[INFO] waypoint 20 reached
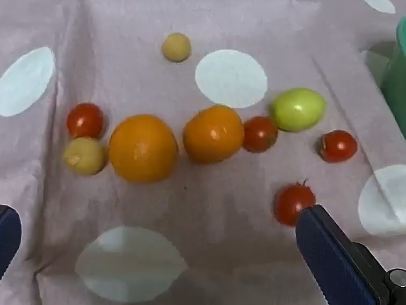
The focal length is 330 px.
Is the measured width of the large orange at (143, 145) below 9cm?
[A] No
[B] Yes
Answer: B
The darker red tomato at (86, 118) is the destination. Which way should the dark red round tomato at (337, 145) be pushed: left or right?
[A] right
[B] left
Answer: B
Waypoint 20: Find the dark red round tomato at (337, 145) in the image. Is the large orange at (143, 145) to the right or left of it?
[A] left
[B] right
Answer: A
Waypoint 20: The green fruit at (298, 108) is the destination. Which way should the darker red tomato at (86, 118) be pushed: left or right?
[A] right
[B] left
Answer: A
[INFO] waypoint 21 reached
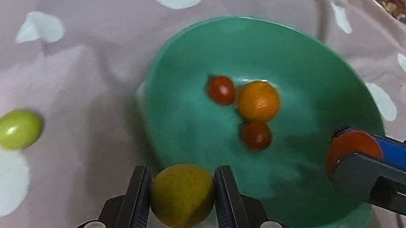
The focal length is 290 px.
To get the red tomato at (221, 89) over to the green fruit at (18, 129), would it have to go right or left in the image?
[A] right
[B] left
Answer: B
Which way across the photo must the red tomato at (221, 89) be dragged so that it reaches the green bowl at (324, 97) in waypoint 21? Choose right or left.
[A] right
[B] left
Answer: A
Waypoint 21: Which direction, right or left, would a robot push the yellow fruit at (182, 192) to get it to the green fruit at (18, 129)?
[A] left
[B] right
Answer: A
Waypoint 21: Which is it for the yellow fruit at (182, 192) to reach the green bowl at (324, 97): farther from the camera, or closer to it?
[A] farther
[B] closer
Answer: A
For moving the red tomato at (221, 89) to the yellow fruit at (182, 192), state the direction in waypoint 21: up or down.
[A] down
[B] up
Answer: A
